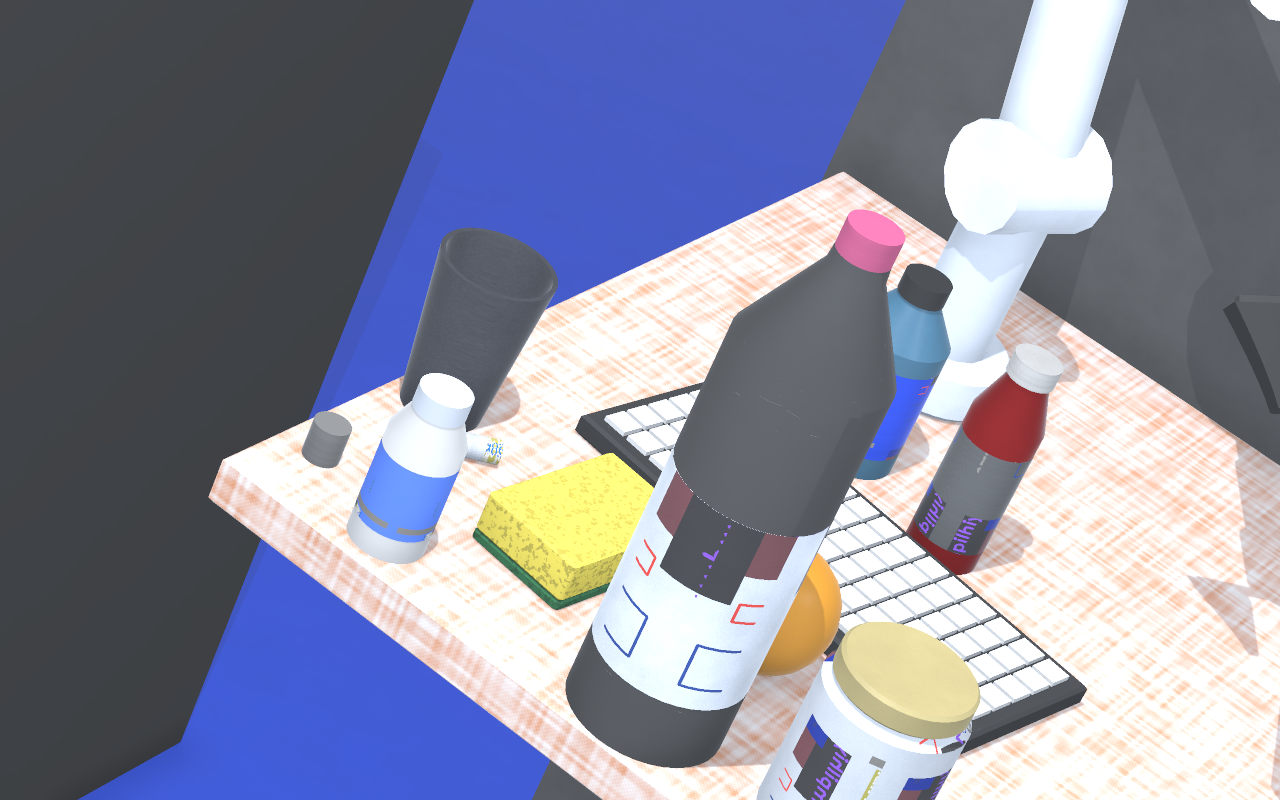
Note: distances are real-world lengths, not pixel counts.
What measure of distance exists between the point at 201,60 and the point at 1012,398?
624mm

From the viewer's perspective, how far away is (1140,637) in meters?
2.10

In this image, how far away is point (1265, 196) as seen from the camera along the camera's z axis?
2.30 meters

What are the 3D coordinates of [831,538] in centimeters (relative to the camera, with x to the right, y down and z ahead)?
(10.9, 7.9, 203.2)

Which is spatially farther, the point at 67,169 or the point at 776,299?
the point at 67,169

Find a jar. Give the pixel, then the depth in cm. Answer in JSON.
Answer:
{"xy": [877, 720], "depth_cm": 175.0}

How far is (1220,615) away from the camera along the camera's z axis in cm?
215.8

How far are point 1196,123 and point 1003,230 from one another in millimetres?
221

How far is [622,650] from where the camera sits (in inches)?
70.94

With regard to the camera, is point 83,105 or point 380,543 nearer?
point 380,543

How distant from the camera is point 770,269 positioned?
2.30m

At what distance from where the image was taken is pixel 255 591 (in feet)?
10.46

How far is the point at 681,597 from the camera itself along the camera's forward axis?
1772 mm

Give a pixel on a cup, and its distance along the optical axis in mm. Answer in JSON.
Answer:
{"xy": [478, 313], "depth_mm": 1955}

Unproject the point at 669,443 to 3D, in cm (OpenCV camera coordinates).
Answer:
(1.7, 2.5, 205.1)

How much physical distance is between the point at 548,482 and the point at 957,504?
0.855 ft

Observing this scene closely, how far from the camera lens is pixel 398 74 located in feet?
8.46

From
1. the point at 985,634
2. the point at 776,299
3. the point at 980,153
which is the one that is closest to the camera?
the point at 776,299

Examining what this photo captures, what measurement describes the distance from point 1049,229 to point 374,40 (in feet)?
1.88
